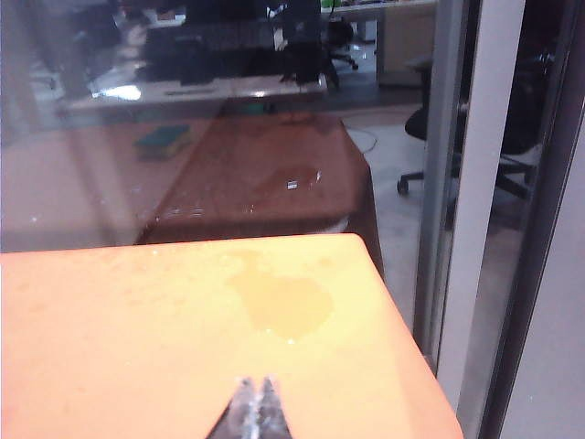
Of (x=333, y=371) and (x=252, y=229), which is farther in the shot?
(x=252, y=229)

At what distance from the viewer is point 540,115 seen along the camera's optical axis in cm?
45.7

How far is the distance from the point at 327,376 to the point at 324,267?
142 millimetres

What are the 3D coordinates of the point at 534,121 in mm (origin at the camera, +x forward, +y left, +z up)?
(460, -260, 107)

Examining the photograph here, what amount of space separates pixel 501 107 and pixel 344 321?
9.81 inches

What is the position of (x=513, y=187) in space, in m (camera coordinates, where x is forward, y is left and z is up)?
(0.499, -0.257, 0.037)

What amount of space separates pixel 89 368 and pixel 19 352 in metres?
0.076

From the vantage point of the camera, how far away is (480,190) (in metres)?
0.437

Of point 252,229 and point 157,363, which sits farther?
point 252,229

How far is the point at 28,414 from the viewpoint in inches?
12.34

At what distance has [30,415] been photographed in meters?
0.313

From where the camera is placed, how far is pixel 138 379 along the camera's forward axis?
337mm

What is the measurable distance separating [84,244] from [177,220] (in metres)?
0.120

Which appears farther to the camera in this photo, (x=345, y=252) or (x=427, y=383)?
(x=345, y=252)

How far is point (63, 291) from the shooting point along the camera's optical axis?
1.459ft

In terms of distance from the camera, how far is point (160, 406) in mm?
313

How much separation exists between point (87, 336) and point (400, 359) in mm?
280

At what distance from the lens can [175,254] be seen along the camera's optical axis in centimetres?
49.1

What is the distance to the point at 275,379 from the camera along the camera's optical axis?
0.327 metres

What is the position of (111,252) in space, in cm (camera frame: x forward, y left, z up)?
(50.4, 22.5, -4.2)

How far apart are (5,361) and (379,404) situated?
1.049 feet
